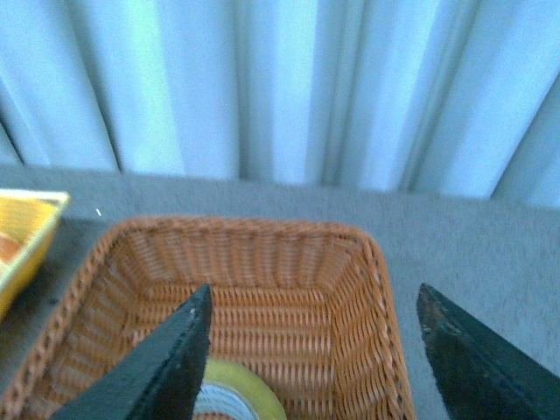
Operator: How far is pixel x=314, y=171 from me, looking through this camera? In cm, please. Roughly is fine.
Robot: 47 cm.
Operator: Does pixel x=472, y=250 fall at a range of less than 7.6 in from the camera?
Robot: No.
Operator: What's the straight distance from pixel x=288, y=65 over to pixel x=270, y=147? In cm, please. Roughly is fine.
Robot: 11 cm.
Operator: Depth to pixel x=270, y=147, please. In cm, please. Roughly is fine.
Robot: 46 cm.
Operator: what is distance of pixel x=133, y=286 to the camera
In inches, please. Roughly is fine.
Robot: 12 in.
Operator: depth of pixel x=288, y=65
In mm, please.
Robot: 374 mm.
